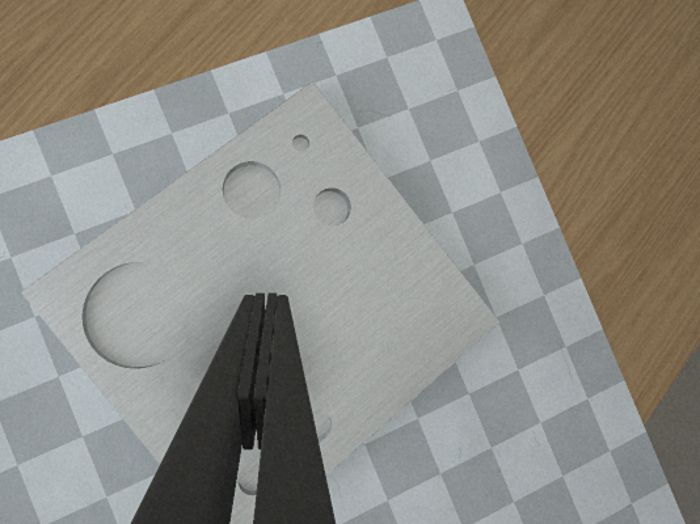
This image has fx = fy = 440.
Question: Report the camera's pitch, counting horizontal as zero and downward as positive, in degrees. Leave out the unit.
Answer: 78

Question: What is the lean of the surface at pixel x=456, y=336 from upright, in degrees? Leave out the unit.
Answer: 90

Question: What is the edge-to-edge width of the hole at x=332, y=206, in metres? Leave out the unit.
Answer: 0.02

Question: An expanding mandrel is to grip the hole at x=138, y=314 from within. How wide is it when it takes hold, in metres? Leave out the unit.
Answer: 0.04

